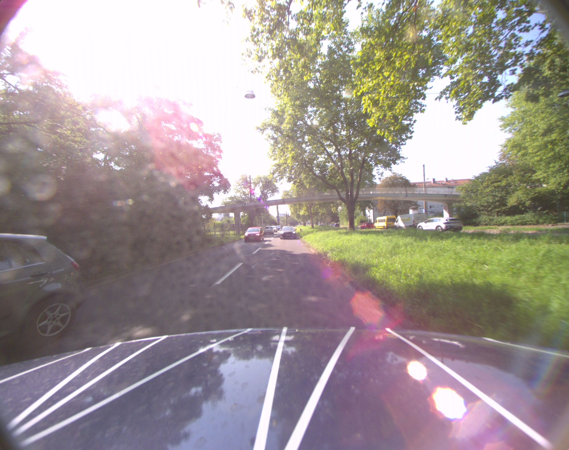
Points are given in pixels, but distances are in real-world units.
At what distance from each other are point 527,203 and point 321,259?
25384 millimetres

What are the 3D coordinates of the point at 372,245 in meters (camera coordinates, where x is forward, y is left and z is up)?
(8.91, -3.89, -0.82)

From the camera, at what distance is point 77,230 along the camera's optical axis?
5397 mm

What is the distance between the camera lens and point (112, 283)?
244 inches

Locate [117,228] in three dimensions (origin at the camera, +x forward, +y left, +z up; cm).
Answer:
(727, 611, -5)

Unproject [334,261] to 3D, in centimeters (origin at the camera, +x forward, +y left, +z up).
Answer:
(733, -177, -126)

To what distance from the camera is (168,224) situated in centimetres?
1029

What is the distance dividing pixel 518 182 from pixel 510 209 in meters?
3.19

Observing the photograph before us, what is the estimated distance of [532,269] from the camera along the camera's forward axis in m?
3.77

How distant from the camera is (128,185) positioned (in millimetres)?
7525

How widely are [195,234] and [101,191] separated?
6.82 m

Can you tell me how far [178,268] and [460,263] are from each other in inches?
369

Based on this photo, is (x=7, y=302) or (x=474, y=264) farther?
(x=474, y=264)

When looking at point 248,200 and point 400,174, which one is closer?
point 248,200

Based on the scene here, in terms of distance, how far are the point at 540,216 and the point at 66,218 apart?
117 ft

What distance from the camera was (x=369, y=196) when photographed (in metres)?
31.2

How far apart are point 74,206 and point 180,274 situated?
3.45 m

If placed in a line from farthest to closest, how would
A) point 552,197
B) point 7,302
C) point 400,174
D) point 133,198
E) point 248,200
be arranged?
point 400,174 → point 248,200 → point 552,197 → point 133,198 → point 7,302

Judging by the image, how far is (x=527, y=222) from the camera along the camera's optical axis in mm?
20946

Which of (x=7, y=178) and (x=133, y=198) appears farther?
(x=133, y=198)

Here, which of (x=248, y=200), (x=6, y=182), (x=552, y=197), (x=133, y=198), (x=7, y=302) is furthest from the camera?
(x=248, y=200)

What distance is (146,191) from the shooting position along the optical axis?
7733 mm

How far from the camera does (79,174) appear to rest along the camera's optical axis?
5.68 meters
